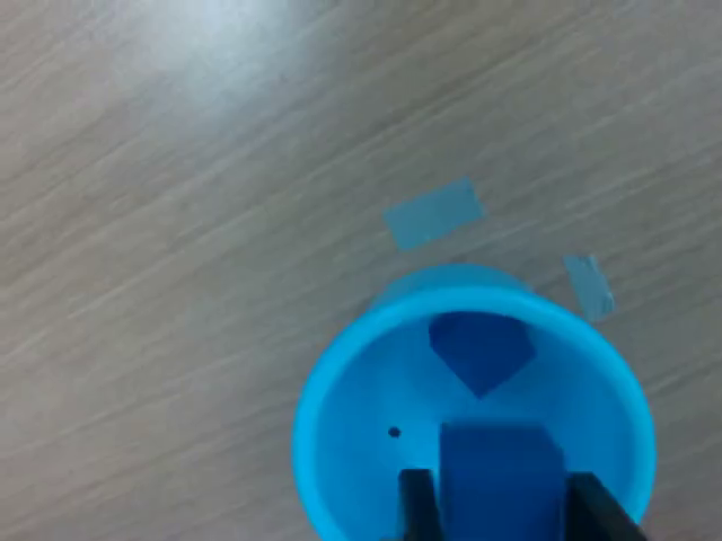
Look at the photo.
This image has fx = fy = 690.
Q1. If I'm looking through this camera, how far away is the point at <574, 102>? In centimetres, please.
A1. 24.0

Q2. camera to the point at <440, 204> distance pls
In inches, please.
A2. 9.9

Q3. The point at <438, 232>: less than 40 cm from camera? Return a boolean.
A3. true

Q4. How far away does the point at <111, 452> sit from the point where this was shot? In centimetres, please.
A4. 28.6

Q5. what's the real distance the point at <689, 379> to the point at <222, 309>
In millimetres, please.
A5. 178

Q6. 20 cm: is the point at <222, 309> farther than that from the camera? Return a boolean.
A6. true

